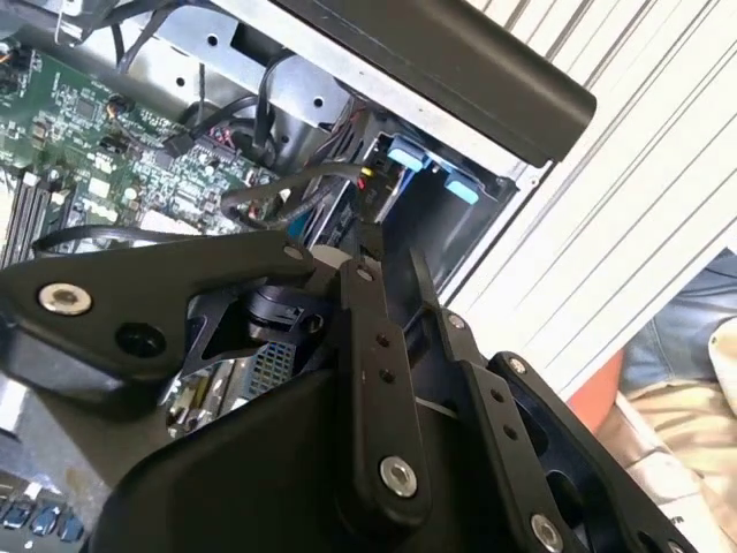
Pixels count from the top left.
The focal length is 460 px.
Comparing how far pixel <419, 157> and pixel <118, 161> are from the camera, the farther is pixel <118, 161>.
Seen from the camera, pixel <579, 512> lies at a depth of 0.088 meters.
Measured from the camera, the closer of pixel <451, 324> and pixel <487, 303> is pixel <451, 324>.
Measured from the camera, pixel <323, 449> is 0.071 meters away.
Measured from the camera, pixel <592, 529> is 0.083 meters away.
